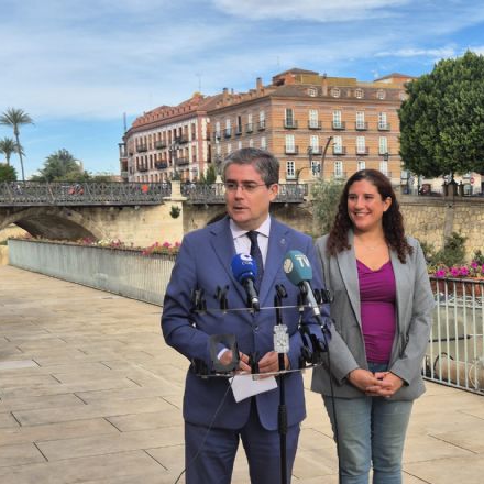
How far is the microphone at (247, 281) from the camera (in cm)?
292.2
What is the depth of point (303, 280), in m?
2.97
